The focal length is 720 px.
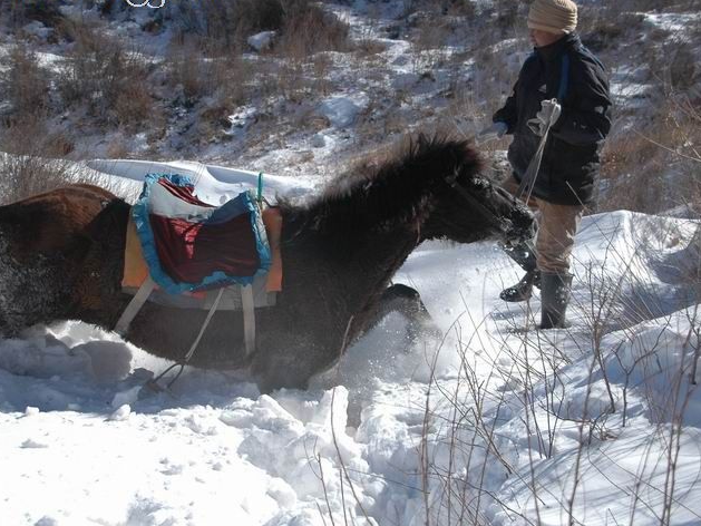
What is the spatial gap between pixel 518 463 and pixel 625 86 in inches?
464

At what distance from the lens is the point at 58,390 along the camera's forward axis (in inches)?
148

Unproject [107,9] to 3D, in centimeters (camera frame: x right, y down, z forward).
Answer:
(-665, -693, 1976)

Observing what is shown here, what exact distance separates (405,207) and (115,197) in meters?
1.70

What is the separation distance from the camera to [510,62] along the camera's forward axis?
49.7 ft

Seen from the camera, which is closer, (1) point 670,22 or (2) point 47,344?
(2) point 47,344

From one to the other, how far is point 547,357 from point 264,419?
1.37 m

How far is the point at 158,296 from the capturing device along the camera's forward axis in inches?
154

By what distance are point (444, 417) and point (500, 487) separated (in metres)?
0.51

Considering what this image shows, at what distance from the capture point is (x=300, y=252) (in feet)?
13.0

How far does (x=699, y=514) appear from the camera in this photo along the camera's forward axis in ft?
6.62

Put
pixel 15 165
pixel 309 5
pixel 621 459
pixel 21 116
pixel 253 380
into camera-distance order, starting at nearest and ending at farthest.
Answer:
1. pixel 621 459
2. pixel 253 380
3. pixel 15 165
4. pixel 21 116
5. pixel 309 5

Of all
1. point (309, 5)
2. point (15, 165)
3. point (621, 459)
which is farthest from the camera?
point (309, 5)

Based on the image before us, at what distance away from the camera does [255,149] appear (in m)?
13.9

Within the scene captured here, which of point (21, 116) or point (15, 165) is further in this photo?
point (21, 116)

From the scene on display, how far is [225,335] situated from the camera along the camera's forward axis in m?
3.95

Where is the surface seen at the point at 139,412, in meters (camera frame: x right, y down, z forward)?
(-1.05, 0.75, 3.52)

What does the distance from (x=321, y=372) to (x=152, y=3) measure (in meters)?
18.6

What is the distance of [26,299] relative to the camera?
155 inches

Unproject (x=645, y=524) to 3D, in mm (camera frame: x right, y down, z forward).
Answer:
(845, 748, 2044)

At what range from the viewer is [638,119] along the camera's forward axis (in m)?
11.5

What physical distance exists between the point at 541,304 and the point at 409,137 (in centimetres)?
146

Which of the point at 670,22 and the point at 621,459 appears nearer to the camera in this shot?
the point at 621,459
